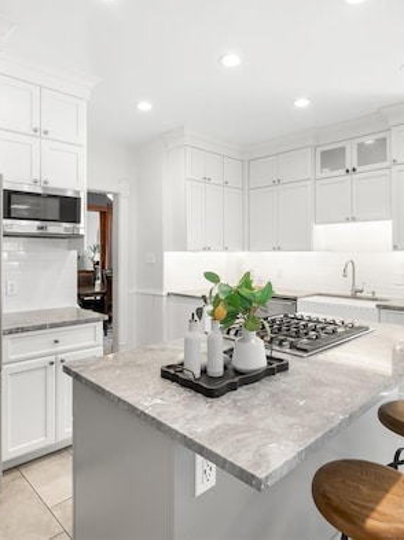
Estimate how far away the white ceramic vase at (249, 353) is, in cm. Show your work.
Edges: (246, 329), (246, 373)
Actual size ≈ 16.9 cm
Apparent size = 373 - 329 = 44 px
Focal length ≈ 370 px
Distance from the camera = focal length × actual size / apparent size = 370 × 16.9 / 44 = 142.1 cm
